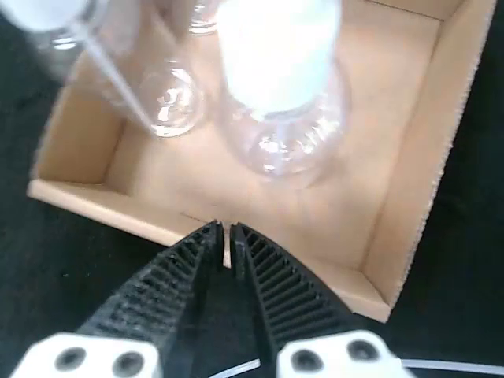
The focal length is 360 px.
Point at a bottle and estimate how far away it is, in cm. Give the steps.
Pixel: (291, 147)
Edge pixels: (221, 94), (345, 91)
Size in pixels = sqrt((345 - 221)**2 + (94 - 91)**2) = 124 px
True size ~ 6.6 cm
Depth = focal length * true size / size in pixels = 360 * 6.6 / 124 = 19.2 cm
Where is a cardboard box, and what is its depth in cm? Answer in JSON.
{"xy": [408, 53], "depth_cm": 18.6}
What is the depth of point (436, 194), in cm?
18.0
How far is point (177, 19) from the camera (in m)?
0.201
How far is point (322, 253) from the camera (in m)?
0.185
